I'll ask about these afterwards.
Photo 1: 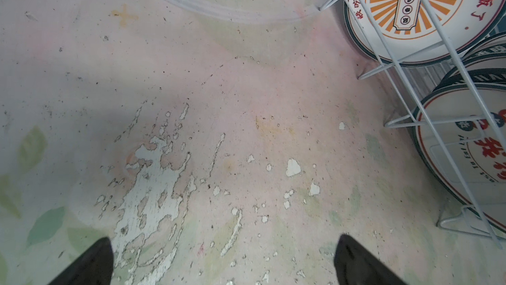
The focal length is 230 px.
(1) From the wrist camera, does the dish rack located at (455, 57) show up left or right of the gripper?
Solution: right
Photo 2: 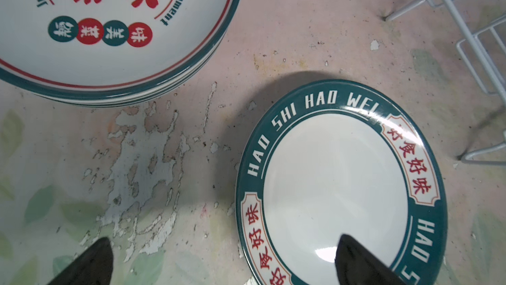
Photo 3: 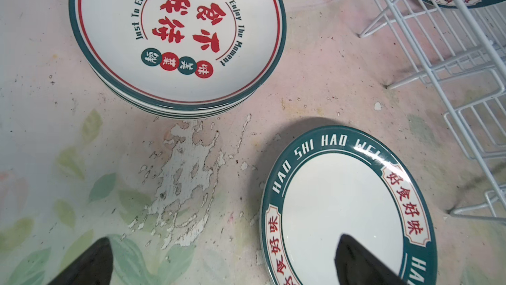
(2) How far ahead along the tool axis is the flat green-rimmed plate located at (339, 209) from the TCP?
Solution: about 10.8 cm
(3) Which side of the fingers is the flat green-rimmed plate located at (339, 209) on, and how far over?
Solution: right by 12.4 cm
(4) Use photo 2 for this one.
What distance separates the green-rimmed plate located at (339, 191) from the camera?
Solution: about 20.2 cm
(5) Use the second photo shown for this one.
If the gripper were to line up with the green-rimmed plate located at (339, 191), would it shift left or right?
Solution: right
